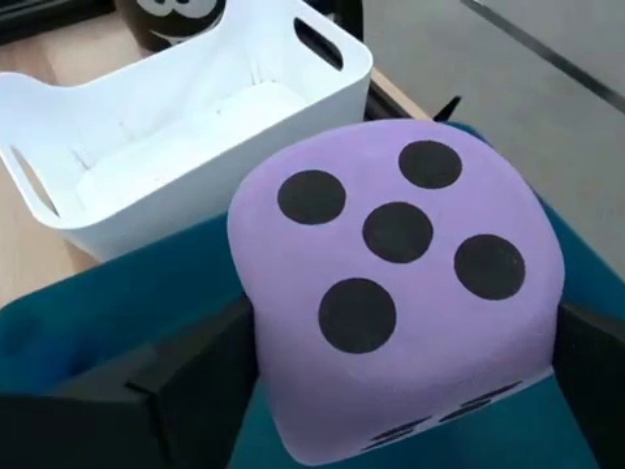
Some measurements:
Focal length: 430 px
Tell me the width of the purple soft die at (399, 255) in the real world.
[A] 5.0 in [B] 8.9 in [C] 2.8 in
C
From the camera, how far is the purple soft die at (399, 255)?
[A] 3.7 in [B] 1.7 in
A
